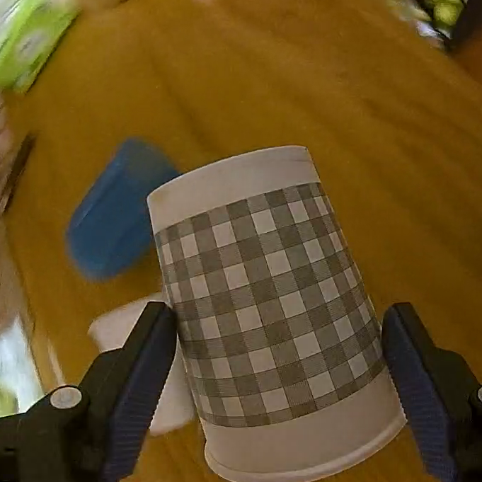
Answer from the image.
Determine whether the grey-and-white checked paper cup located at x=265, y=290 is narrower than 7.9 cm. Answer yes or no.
yes
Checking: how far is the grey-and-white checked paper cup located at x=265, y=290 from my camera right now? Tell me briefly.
I'd estimate 10.0 cm.
